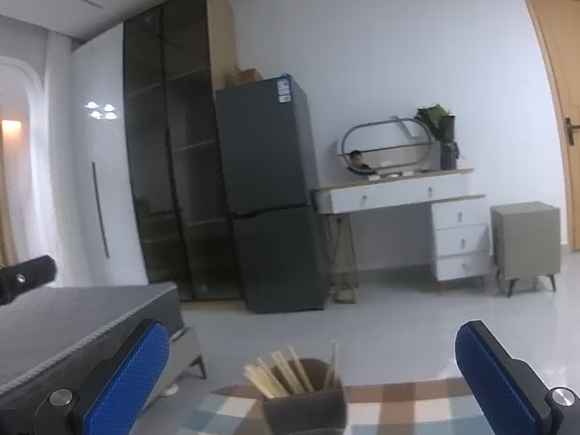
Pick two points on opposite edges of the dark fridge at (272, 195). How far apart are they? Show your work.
Actual size ≈ 50.4 cm
Edge pixels: (227, 202), (310, 191)
Apparent size = √((310 − 227)² + (202 − 191)²) = 84 px
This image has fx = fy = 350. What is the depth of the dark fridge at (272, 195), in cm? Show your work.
Distance from the camera = focal length × actual size / apparent size = 350 × 50.4 / 84 = 210.0 cm
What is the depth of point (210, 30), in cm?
203.6
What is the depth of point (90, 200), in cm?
238.1
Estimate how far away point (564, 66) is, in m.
1.976
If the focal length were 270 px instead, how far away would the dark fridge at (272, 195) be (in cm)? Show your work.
Distance from the camera = focal length × actual size / apparent size = 270 × 50.4 / 84 = 162.0 cm
